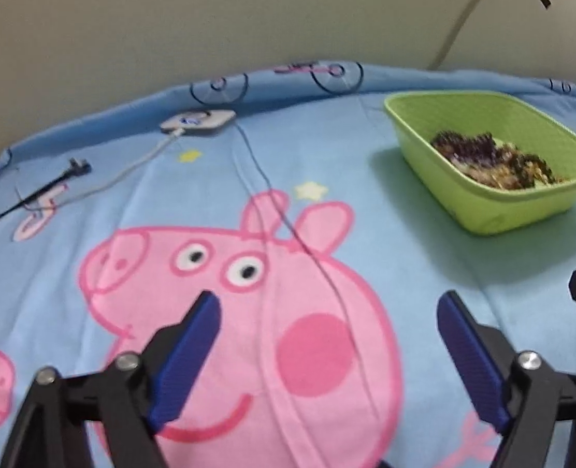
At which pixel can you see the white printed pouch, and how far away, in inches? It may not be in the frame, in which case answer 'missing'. missing
Pixel (335, 13) and the green basket at pixel (526, 205): which is further from the camera? It may not be in the frame, in which case answer 'missing'. pixel (335, 13)
